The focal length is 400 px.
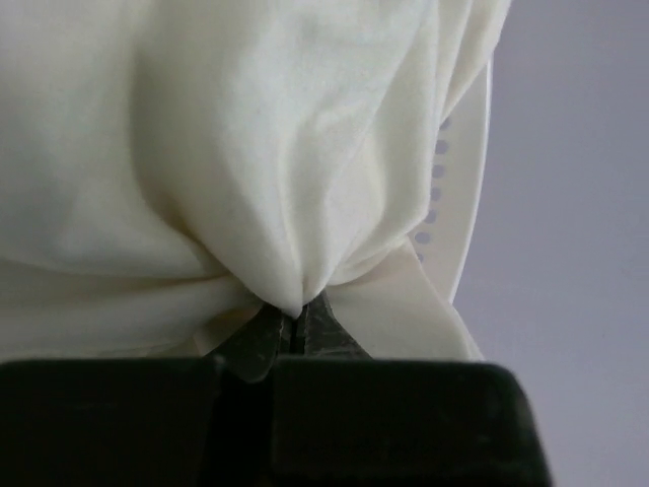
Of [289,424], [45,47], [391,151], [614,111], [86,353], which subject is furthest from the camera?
[614,111]

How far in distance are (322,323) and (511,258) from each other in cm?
23.9

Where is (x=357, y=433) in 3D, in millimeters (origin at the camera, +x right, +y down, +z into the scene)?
(3, 14, 31)

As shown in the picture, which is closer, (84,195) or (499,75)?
(84,195)

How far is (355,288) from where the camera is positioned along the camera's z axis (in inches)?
6.30

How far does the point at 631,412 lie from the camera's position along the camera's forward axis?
0.37 metres

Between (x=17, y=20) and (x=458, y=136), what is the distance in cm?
17.3

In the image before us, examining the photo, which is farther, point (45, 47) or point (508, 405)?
point (45, 47)

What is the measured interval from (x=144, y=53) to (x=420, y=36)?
0.09 m

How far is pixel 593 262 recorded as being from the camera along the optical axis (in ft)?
0.86

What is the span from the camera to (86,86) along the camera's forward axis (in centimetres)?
9.7

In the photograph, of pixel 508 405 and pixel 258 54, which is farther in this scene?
pixel 258 54

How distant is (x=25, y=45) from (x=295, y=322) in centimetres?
8.9

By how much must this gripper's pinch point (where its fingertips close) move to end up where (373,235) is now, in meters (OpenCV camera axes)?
(0.027, -0.021, 0.005)

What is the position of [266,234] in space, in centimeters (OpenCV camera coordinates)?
(-1.4, -0.3, 10.8)

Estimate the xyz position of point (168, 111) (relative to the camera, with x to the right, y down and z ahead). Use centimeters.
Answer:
(-3.9, -3.6, 10.4)

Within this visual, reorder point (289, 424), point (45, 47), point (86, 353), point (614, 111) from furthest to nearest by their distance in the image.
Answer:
point (614, 111)
point (86, 353)
point (45, 47)
point (289, 424)

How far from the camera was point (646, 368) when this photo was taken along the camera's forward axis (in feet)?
1.03

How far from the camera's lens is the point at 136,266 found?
0.11m

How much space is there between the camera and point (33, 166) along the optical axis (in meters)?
0.09

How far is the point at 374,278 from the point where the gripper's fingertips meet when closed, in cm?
3.4

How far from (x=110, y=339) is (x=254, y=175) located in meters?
0.07

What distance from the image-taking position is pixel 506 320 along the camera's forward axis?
0.34 meters

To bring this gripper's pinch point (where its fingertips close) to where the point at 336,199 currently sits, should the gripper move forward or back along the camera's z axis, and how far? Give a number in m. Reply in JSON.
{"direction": "back", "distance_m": 0.023}

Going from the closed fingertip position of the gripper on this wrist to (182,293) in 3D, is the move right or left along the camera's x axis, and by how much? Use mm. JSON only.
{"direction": "left", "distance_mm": 35}

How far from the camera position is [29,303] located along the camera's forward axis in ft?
0.36

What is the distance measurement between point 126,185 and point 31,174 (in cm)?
2.2
